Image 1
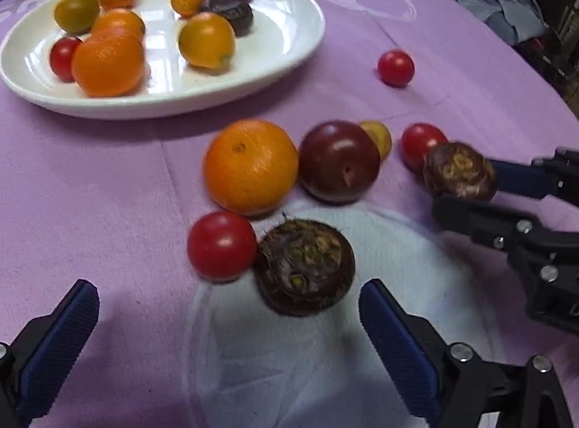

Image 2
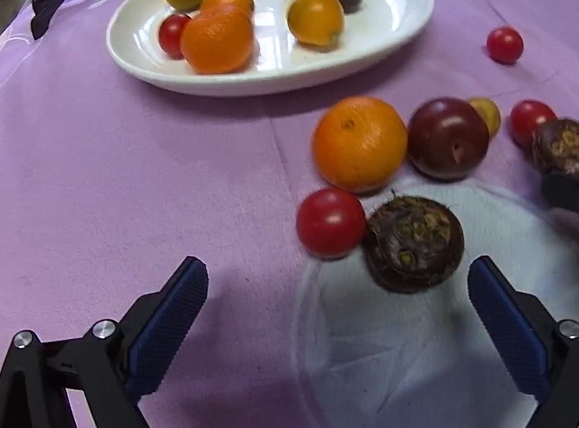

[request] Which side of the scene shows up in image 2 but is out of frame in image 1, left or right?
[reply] Left
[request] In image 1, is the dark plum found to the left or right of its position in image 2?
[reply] Left
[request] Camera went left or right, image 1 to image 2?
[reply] Left
